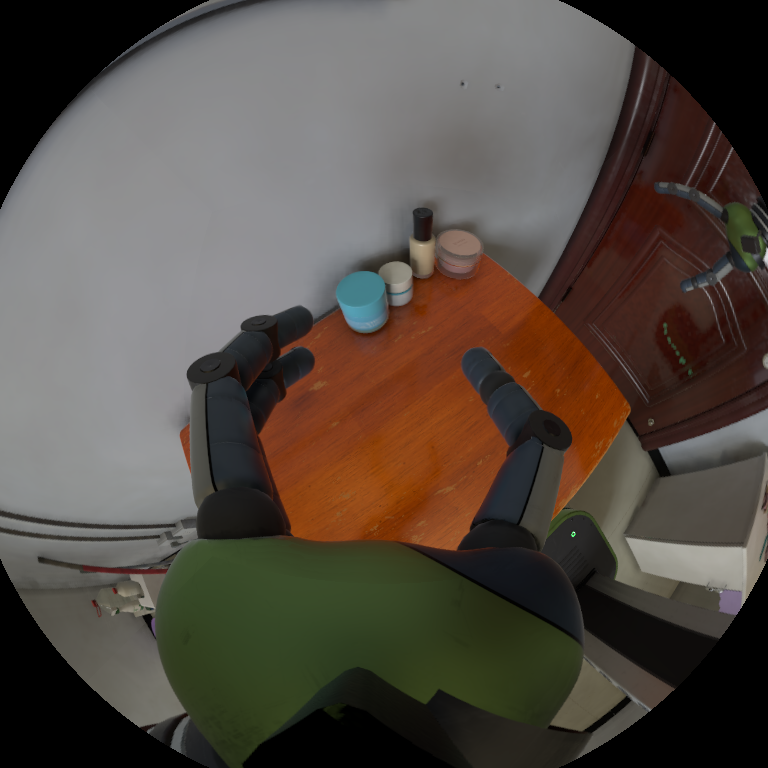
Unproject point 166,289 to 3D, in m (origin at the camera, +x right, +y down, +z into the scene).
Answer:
(-0.216, -0.094, 0.175)

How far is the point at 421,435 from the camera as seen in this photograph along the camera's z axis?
0.276 meters

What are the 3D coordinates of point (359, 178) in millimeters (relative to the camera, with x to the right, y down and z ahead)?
(-27, -223, 212)

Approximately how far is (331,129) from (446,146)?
6.35 inches

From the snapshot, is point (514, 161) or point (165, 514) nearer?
point (514, 161)

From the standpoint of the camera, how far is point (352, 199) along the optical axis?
0.762 feet

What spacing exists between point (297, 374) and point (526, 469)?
0.105 meters

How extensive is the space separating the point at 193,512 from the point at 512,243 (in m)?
1.239

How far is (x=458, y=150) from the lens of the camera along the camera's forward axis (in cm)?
22.9

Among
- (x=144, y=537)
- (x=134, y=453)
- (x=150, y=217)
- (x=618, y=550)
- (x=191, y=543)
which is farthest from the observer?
(x=618, y=550)

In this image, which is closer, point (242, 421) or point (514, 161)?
point (242, 421)

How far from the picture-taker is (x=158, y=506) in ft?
1.425

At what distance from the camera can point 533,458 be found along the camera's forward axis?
0.215 feet

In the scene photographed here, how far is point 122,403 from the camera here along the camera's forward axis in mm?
210

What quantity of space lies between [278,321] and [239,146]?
0.608ft

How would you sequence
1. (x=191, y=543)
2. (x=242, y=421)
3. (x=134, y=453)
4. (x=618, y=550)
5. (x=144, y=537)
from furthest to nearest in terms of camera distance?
(x=618, y=550) → (x=144, y=537) → (x=134, y=453) → (x=242, y=421) → (x=191, y=543)

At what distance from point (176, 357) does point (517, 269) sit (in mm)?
864

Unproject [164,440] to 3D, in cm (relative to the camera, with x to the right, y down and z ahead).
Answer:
(-37.8, 9.7, 31.6)

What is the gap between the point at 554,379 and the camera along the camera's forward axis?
28.1 centimetres

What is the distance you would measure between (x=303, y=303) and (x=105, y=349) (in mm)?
265

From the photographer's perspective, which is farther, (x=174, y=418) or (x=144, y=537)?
(x=144, y=537)

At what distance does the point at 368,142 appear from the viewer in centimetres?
17.7

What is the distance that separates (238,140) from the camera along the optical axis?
0.371ft
